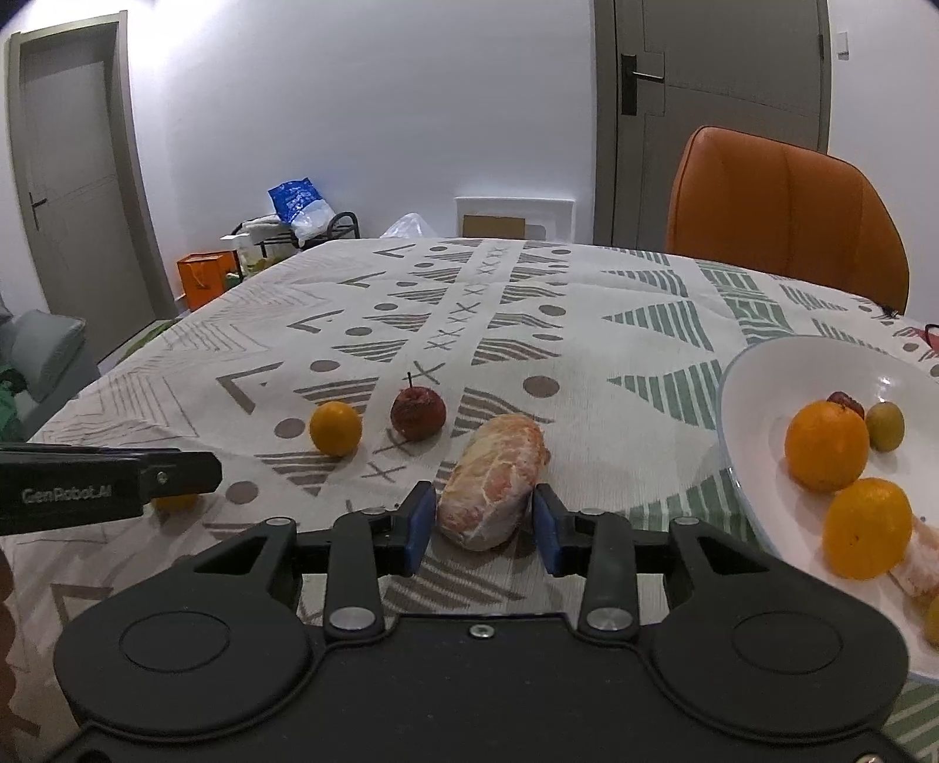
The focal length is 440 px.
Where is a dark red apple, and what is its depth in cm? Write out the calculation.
Pixel: (417, 412)
Edges: (405, 440), (431, 388)
Apparent size = √((431 − 405)² + (440 − 388)²) = 58 px
Physical size ≈ 2.8 cm
Depth = focal length × physical size / apparent size = 440 × 2.8 / 58 = 21.2 cm
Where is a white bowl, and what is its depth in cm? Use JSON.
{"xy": [757, 376], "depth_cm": 18.5}
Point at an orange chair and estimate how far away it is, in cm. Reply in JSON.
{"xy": [787, 212], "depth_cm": 55.7}
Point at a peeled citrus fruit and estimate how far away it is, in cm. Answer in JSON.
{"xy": [493, 479], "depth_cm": 14.0}
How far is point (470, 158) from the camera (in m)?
1.535
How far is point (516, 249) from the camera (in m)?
0.440
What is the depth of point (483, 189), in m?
1.596
